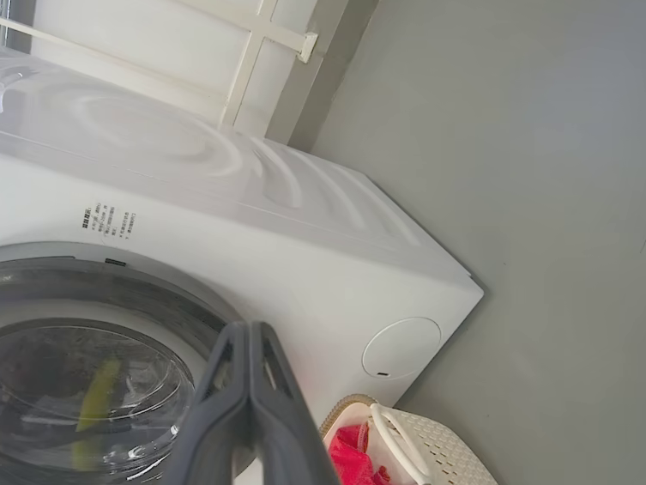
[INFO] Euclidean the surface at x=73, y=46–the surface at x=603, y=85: 99.9 centimetres
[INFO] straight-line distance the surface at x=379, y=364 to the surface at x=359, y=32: 75.2 centimetres
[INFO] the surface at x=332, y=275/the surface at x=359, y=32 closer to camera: the surface at x=332, y=275
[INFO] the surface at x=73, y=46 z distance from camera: 90.2 centimetres
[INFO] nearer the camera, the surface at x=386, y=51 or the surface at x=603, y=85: the surface at x=603, y=85
